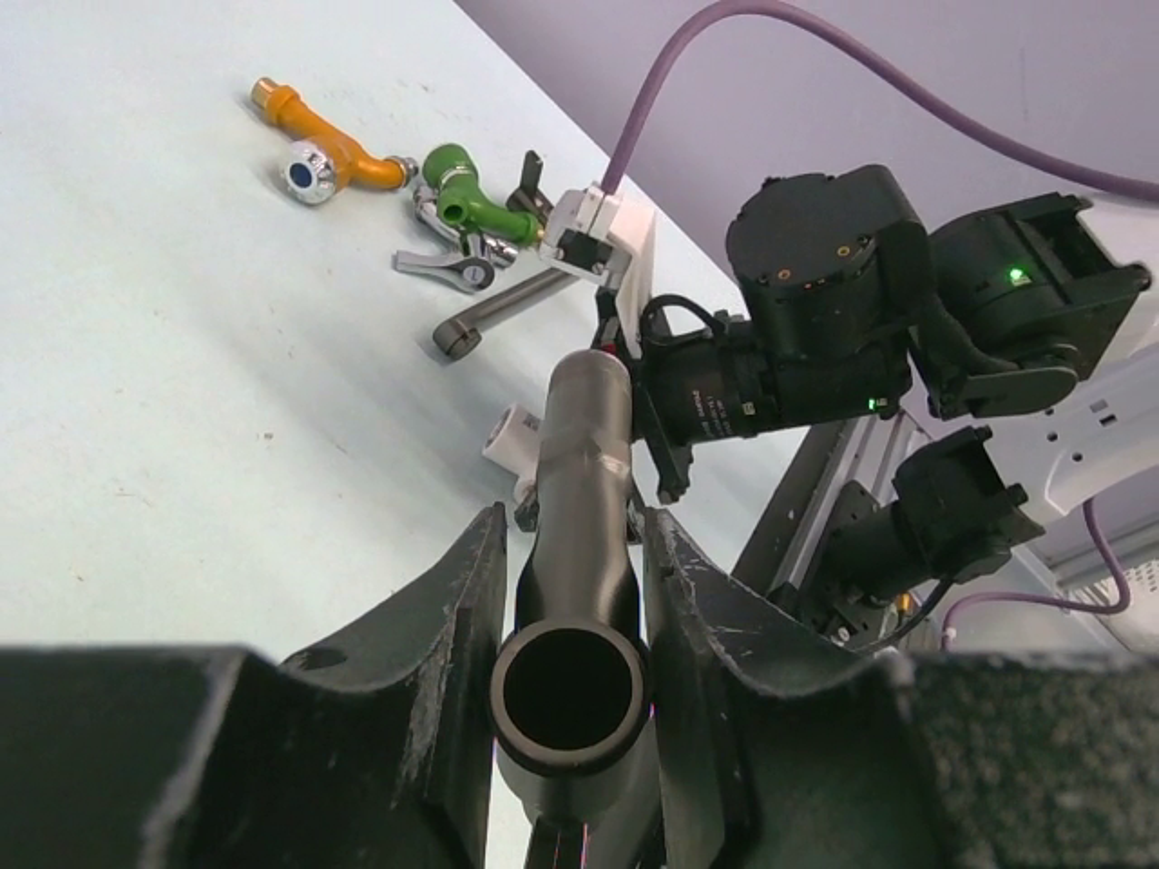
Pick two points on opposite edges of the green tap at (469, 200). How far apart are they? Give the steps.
Real span ≈ 8.9 cm
Opposite edges: (426, 158), (514, 244)
Apparent span = √((514 − 426)² + (244 − 158)²) = 123 px
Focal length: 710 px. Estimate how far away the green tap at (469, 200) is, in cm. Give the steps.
Distance from the camera = focal length × real span / apparent span = 710 × 8.9 / 123 = 51.4 cm
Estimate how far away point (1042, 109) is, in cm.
61.4
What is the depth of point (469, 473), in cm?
41.4
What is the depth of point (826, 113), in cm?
69.3
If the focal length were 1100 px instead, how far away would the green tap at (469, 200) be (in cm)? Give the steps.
Distance from the camera = focal length × real span / apparent span = 1100 × 8.9 / 123 = 79.6 cm
